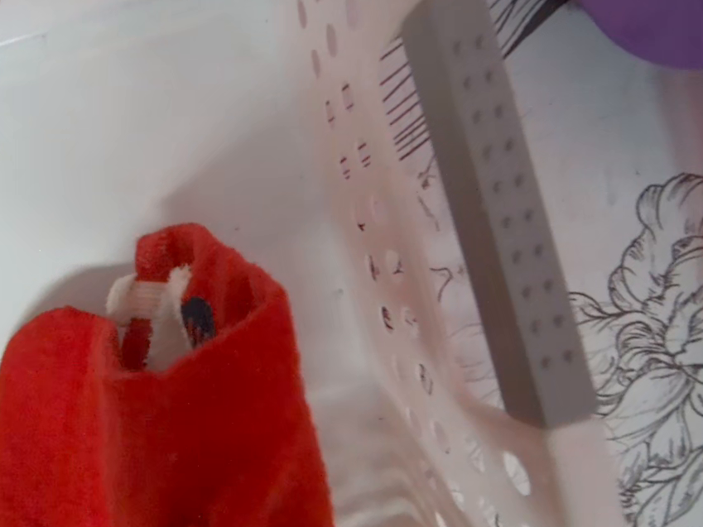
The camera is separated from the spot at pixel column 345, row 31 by 0.15 m.
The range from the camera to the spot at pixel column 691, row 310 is 0.23 m.
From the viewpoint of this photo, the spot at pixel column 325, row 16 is 0.16 m away.
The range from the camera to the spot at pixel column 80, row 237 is 0.17 m.
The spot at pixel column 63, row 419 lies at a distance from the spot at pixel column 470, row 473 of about 0.11 m.
